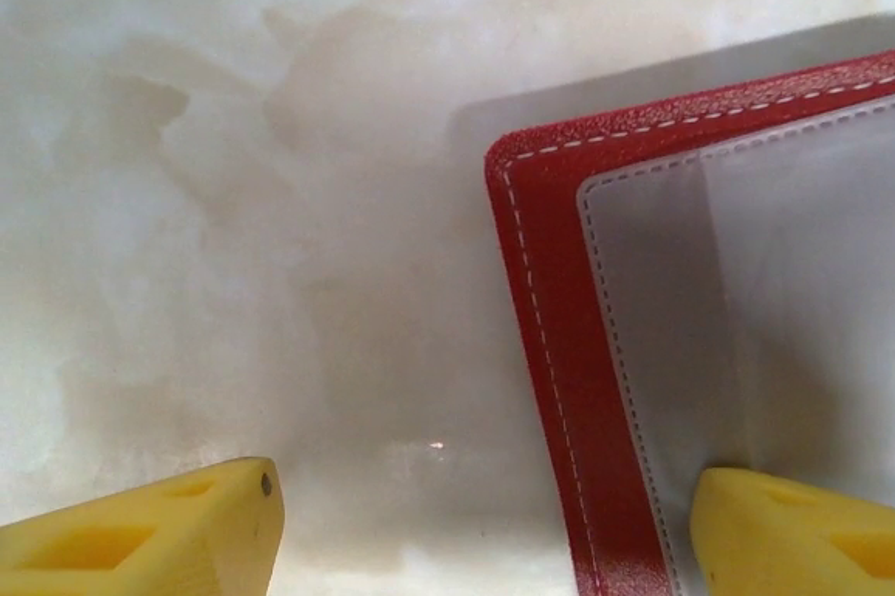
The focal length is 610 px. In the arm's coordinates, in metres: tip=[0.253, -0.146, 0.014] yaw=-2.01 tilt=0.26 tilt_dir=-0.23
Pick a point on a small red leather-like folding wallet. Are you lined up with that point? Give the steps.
Small red leather-like folding wallet: at (748, 265)
Where the gripper would land: (492, 472)
Error right in the picture ≈ 0.036 m
Error up in the picture ≈ 0.036 m
Picture right, in the arm's axes = (cos(yaw), sin(yaw)) = (cos(-2.01), sin(-2.01)) = (-0.425, -0.905)
Picture up, in the arm's axes = (-sin(yaw), cos(yaw)) = (0.905, -0.425)
Move = error right × picture right + error up × picture up = 0.036 × (-0.425, -0.905) + 0.036 × (0.905, -0.425) = (0.017, -0.048) m
Goal = tip + move = (0.253, -0.146) + (0.017, -0.048) = (0.270, -0.194) m
Distance to move = √(0.017² + (-0.048)²) = 0.051 m
Lined up (within 0.02 m)? 0.051 ≥ 0.02, so no
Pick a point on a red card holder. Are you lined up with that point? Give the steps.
Red card holder: at (542, 171)
Where the gripper would land: (492, 472)
Error right in the picture ≈ 0.007 m
Error up in the picture ≈ 0.049 m
Picture right, in the arm's axes = (cos(yaw), sin(yaw)) = (cos(-2.01), sin(-2.01)) = (-0.425, -0.905)
Picture up, in the arm's axes = (-sin(yaw), cos(yaw)) = (0.905, -0.425)
Move = error right × picture right + error up × picture up = 0.007 × (-0.425, -0.905) + 0.049 × (0.905, -0.425) = (0.041, -0.027) m
Goal = tip + move = (0.253, -0.146) + (0.041, -0.027) = (0.294, -0.173) m
Distance to move = √(0.041² + (-0.027)²) = 0.049 m
Lined up (within 0.02 m)? 0.049 ≥ 0.02, so no
